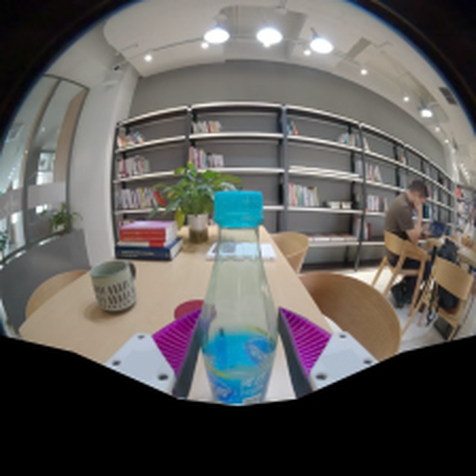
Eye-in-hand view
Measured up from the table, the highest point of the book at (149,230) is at 12.3 cm.
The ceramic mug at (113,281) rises 9.1 cm from the table.
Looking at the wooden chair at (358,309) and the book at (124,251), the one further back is the book.
